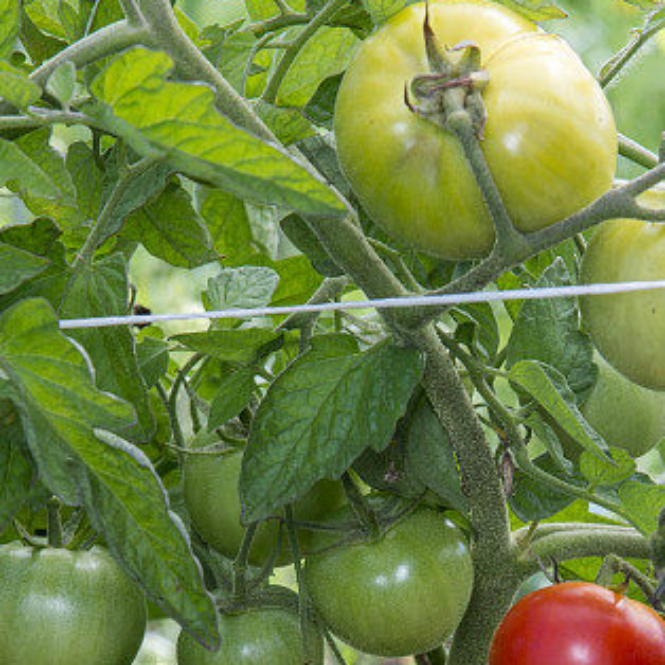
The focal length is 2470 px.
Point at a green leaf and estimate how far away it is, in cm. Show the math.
Position in the image: (96, 460)
Edges: (7, 312), (206, 638)
Size in pixels = √((206 − 7)² + (638 − 312)²) = 382 px
True size ≈ 11.0 cm
Distance from the camera = focal length × true size ÷ size in pixels = 2470 × 11.0 ÷ 382 = 71.1 cm
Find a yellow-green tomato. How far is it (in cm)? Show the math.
Position in the image: (515, 132)
Edges: (335, 123), (615, 132)
Size in pixels = √((615 − 335)² + (132 − 123)²) = 280 px
True size ≈ 7.9 cm
Distance from the camera = focal length × true size ÷ size in pixels = 2470 × 7.9 ÷ 280 = 69.7 cm
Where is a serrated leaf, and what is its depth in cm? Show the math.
Position in the image: (202, 134)
Edges: (100, 73), (337, 210)
Size in pixels = √((337 − 100)² + (210 − 73)²) = 274 px
True size ≈ 7.3 cm
Distance from the camera = focal length × true size ÷ size in pixels = 2470 × 7.3 ÷ 274 = 65.8 cm
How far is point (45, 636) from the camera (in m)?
0.78
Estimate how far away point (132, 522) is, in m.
0.72
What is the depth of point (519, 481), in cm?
82.4
